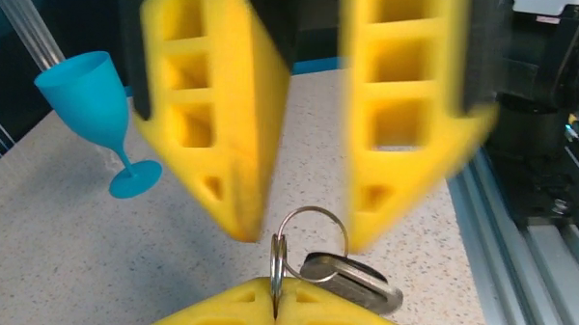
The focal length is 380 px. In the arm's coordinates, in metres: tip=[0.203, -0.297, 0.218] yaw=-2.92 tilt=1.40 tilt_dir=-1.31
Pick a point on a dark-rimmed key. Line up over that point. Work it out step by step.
Dark-rimmed key: at (350, 282)
Going straight down, the gripper lands at: (276, 300)
Offset right in the picture ≈ 0.019 m
Offset up in the picture ≈ 0.003 m
Picture right, in the arm's axes = (cos(yaw), sin(yaw)) = (cos(-2.92), sin(-2.92)) = (-0.976, -0.220)
Picture up, in the arm's axes = (-sin(yaw), cos(yaw)) = (0.220, -0.976)
Move = offset right * picture right + offset up * picture up = 0.019 * (-0.976, -0.220) + 0.003 * (0.220, -0.976) = (-0.018, -0.007) m
New position = tip + move = (0.203, -0.297) + (-0.018, -0.007) = (0.185, -0.304) m
Distance to move = sqrt((-0.018)^2 + (-0.007)^2) = 0.019 m
Lined up before the move (within 0.02 m)? 0.019 < 0.02, so yes
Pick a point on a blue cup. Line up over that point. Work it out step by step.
Blue cup: at (93, 100)
Going straight down, the gripper lands at: (276, 300)
Offset right in the picture ≈ -0.214 m
Offset up in the picture ≈ 0.303 m
Picture right, in the arm's axes = (cos(yaw), sin(yaw)) = (cos(-2.92), sin(-2.92)) = (-0.976, -0.220)
Picture up, in the arm's axes = (-sin(yaw), cos(yaw)) = (0.220, -0.976)
Move = offset right * picture right + offset up * picture up = -0.214 * (-0.976, -0.220) + 0.303 * (0.220, -0.976) = (0.276, -0.249) m
New position = tip + move = (0.203, -0.297) + (0.276, -0.249) = (0.479, -0.546) m
Distance to move = sqrt(0.276^2 + (-0.249)^2) = 0.372 m
Lined up before the move (within 0.02 m)? 0.372 >= 0.02, so no
